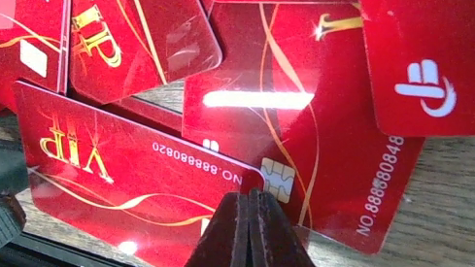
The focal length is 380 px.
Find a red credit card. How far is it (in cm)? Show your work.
Location: (286, 107)
Opposite edges: (215, 70), (418, 154)
Size in pixels = √((418 − 215)² + (154 − 70)²) = 220 px
Actual size ≈ 4.5 cm
Depth = focal length × actual size ÷ size in pixels = 380 × 4.5 ÷ 220 = 7.8 cm
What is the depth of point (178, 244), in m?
0.115
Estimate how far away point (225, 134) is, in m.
0.092
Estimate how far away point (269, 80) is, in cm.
8.1
